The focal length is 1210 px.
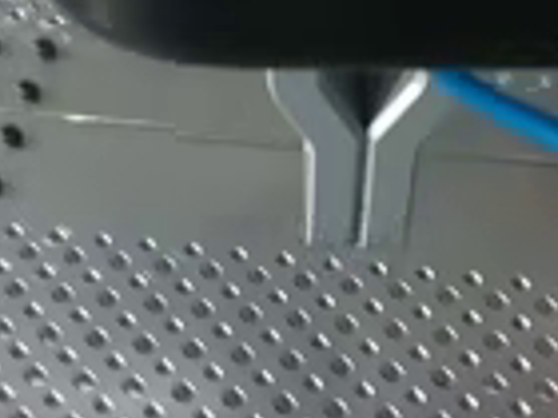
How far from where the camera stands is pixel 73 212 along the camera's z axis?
21.04 inches

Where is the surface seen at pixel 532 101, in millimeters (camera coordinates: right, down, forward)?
(121, -51, 576)

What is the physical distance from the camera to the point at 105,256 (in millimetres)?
519

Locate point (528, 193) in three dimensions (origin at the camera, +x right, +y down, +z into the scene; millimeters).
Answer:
(111, -7, 538)

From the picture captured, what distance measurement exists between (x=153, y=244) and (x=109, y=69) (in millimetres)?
113

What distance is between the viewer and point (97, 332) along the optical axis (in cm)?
49.5

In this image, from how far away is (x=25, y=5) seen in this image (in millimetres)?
625

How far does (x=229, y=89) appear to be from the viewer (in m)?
0.583

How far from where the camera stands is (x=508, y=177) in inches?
21.43

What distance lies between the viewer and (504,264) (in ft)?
1.682

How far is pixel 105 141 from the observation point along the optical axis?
563mm

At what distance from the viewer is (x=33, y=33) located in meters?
0.610

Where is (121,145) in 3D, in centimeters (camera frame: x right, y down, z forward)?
(-7.3, -3.0, 56.0)
